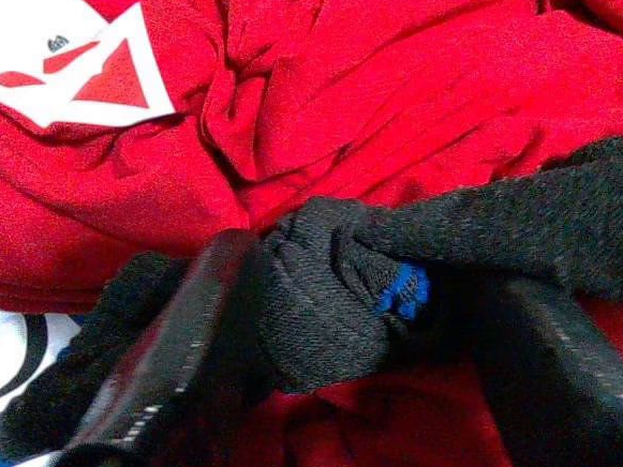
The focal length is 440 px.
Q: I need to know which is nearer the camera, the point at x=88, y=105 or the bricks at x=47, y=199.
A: No bricks in view, so I can't say.
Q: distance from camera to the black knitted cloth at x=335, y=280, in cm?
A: The depth is 9.7 cm.
